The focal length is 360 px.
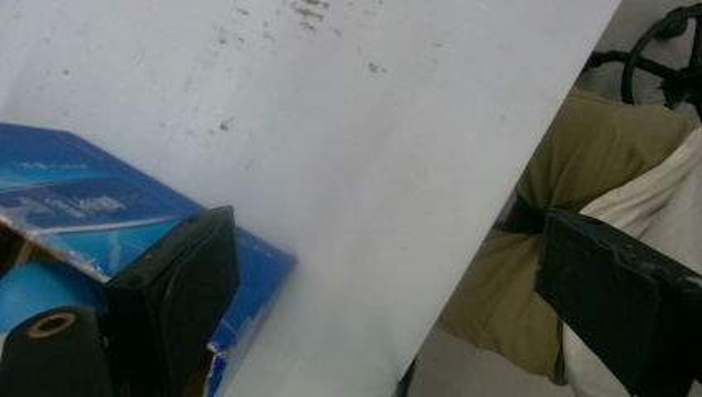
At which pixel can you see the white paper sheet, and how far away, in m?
(356, 156), 0.328 m

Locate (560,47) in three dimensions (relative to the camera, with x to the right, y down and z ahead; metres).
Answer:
(0.185, -0.134, 0.315)

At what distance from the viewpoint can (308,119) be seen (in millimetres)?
326

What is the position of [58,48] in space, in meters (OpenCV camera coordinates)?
(-0.270, -0.138, 0.329)

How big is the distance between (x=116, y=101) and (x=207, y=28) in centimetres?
10.8

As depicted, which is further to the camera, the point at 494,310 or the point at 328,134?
the point at 494,310

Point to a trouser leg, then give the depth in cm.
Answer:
(572, 181), 44.7 cm

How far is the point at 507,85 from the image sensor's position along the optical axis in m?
0.32

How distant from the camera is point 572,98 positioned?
0.44 metres

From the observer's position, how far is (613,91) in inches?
37.48

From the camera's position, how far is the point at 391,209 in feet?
1.09

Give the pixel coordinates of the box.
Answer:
(100, 205)

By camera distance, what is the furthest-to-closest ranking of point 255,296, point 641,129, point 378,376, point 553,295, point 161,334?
point 641,129
point 378,376
point 255,296
point 553,295
point 161,334

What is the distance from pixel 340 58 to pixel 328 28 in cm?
2.8

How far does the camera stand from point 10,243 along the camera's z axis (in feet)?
0.73

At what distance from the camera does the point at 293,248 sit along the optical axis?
0.34m

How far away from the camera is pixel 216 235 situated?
84mm

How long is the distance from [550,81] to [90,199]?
14.59 inches

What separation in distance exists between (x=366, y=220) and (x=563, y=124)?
28.7cm

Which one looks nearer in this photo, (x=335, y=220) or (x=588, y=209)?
(x=335, y=220)
